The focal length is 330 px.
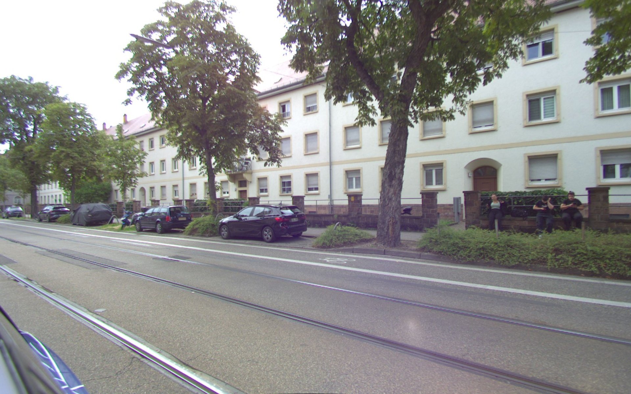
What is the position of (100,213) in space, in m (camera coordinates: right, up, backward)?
(-15.92, -1.30, -24.78)

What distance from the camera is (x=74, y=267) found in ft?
27.3

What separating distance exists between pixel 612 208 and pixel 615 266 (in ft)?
16.3

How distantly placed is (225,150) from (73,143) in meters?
21.8

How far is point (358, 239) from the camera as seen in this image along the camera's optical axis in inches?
442

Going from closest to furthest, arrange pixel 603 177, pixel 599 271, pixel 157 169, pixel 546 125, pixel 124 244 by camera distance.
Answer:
pixel 599 271 < pixel 124 244 < pixel 603 177 < pixel 546 125 < pixel 157 169

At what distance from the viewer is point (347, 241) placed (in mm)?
10836

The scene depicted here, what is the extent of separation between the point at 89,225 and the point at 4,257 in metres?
15.4

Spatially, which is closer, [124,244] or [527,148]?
[124,244]

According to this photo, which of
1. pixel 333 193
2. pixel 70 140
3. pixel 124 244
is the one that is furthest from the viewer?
pixel 70 140

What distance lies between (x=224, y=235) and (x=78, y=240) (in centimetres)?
780

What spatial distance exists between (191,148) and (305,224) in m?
9.46

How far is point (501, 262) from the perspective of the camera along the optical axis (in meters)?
7.36

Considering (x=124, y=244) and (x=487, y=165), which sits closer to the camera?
(x=124, y=244)

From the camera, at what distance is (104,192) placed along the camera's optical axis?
47371 mm

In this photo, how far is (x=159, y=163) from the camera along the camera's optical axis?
3931cm

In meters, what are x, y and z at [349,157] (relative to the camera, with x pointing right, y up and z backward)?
(2.69, 2.60, -22.81)

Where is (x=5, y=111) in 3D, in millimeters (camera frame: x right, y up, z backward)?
(-31448, 8472, -33821)

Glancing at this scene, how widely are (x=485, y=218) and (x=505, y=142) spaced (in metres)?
7.01

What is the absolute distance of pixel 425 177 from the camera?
19.7 meters

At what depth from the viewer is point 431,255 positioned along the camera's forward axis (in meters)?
8.41

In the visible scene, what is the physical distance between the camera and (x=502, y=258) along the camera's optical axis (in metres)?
7.46

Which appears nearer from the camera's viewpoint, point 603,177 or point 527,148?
point 603,177
